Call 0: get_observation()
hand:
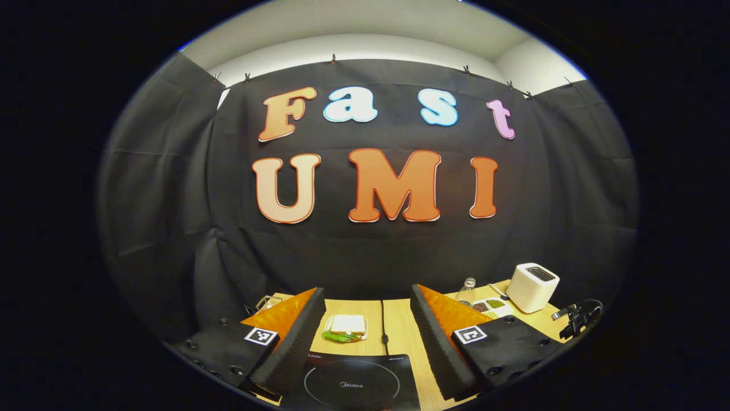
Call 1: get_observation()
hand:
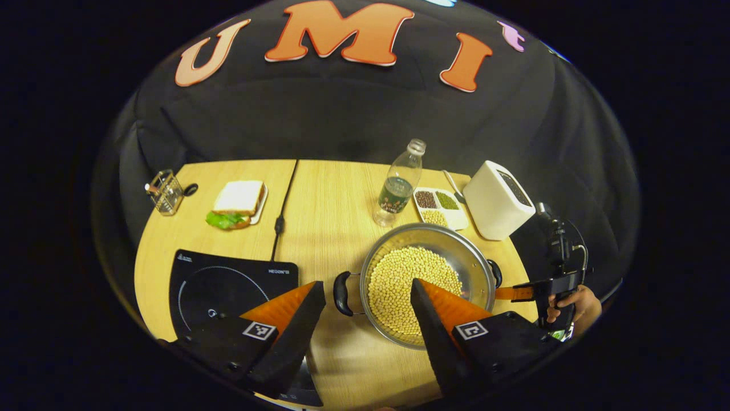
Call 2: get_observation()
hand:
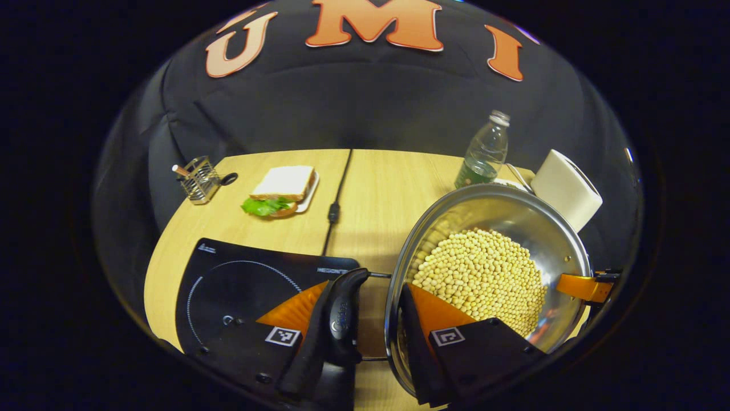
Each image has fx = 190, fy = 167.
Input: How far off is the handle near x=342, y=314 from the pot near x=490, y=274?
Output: 170 millimeters
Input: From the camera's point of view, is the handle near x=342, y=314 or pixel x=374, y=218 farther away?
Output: pixel x=374, y=218
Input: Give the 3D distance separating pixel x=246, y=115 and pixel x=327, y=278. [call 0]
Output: 919 millimeters
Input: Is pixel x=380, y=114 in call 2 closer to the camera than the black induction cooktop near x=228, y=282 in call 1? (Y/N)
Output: N
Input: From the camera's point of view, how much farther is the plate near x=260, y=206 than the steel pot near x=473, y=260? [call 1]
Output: 66 millimeters
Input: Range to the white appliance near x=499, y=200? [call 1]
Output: 359 millimeters
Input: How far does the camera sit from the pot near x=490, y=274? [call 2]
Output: 158 millimeters
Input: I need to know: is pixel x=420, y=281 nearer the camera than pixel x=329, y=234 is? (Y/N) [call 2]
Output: Y
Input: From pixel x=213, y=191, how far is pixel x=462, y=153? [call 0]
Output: 1066 millimeters
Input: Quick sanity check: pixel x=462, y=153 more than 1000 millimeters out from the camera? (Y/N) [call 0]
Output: N
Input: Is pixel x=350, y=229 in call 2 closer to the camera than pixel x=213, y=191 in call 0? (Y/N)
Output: Y
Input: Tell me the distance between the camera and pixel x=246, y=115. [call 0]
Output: 621 millimeters
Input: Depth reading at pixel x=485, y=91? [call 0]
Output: 561 millimeters
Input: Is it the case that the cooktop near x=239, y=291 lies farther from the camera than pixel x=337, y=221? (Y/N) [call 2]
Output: N
